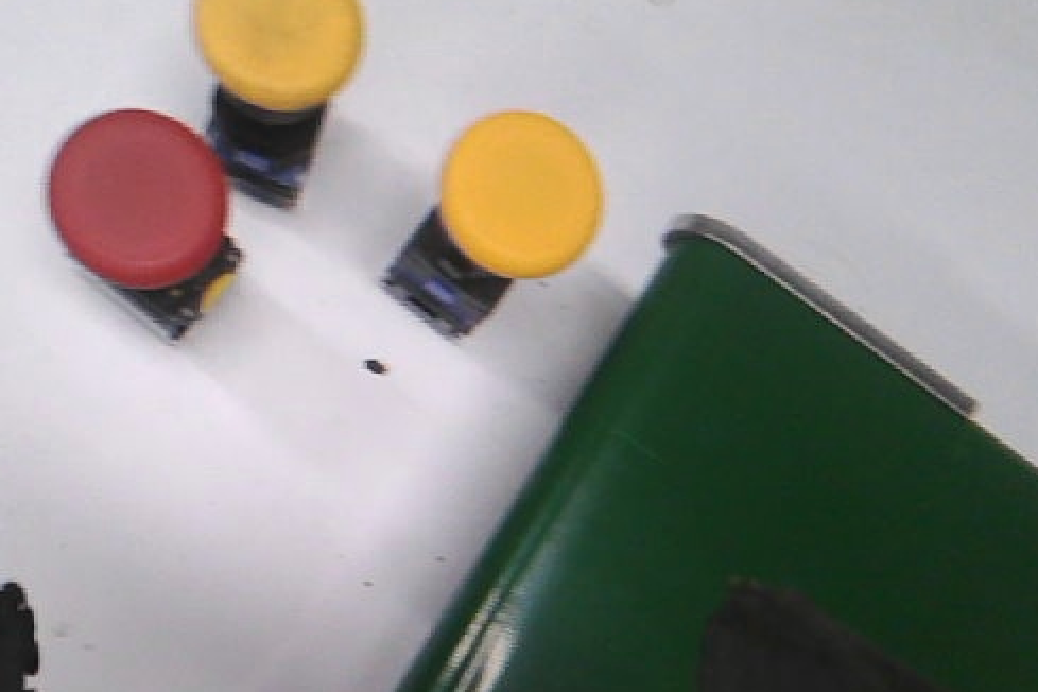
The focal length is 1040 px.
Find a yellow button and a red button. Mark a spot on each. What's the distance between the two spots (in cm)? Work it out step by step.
Yellow button: at (277, 18), depth ≈ 23.1 cm
Red button: at (134, 183), depth ≈ 22.2 cm
Difference across the image ≈ 4.8 cm
Depth difference = 23.1 - 22.2 = 0.9 cm
Straight-line distance = √(difference across the image² + depth difference²) = √(4.8² + 0.9²) = 4.9 cm
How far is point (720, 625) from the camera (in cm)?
11.3
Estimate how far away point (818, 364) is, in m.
0.248
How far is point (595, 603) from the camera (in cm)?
23.4
